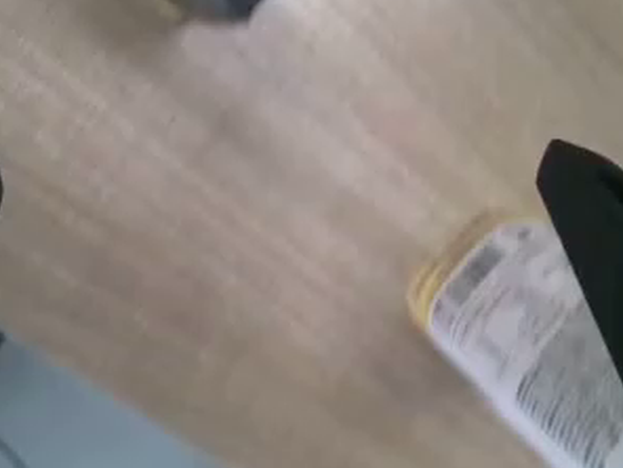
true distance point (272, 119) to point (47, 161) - 8 cm
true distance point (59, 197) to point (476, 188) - 16 cm
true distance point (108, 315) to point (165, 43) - 10 cm
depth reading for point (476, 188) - 27 cm
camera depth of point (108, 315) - 25 cm
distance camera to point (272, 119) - 24 cm
